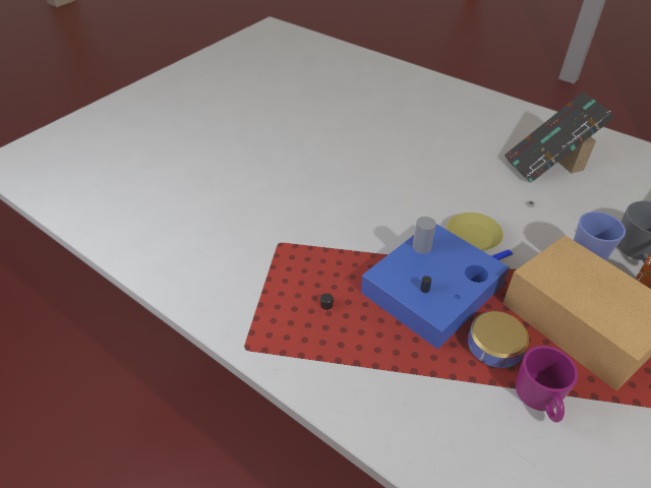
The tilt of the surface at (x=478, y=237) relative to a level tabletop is 0 degrees.
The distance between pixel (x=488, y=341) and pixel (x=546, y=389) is 0.110 m.
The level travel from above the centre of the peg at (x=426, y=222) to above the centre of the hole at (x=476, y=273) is 0.101 m.
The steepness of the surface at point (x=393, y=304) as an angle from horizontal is 89 degrees.
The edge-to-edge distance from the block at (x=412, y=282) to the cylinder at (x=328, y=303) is 0.053 m.
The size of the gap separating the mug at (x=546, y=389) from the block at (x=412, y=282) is 0.109 m.
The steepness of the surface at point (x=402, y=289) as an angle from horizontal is 0 degrees.
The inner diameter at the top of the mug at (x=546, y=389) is 0.064 m.
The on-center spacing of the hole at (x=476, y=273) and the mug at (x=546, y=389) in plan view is 0.194 m.
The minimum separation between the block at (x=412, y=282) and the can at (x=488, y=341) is 0.015 m.
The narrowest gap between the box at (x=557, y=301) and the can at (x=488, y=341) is 0.031 m.
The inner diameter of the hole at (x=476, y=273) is 0.038 m.
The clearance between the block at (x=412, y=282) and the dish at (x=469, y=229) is 0.010 m.
